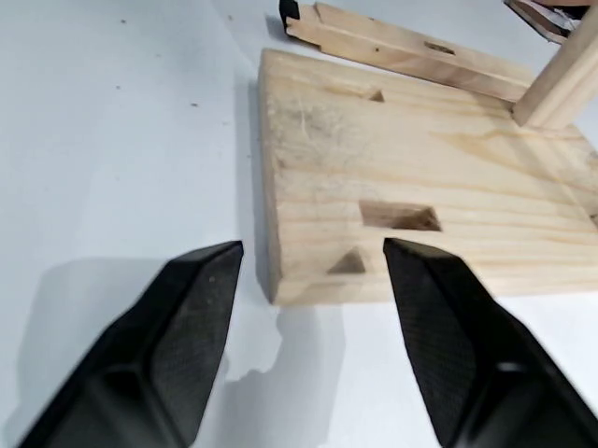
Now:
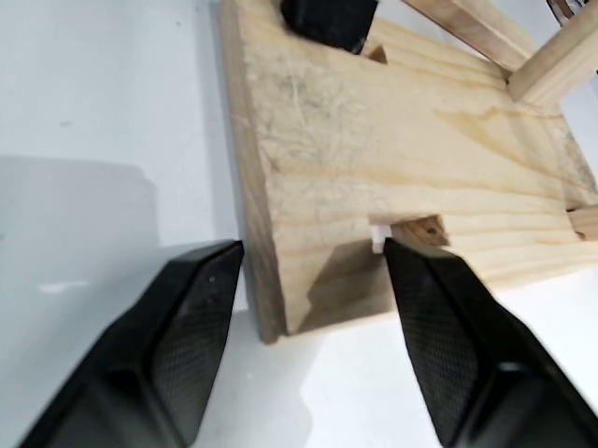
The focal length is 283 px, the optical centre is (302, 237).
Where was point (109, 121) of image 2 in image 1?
hidden
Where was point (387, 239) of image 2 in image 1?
on the gripper
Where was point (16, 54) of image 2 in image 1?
[135, 216]
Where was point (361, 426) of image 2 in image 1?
out of view
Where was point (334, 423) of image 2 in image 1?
out of view
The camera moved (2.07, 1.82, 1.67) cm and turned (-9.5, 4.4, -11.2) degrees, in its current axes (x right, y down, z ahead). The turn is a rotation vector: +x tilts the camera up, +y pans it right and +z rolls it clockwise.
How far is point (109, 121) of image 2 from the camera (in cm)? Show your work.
In image 1: hidden, so can't triangulate
Estimated depth: about 9.3 cm
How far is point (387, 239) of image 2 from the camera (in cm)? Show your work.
In image 1: it moves with the camera, so can't triangulate
Estimated depth: about 9.7 cm
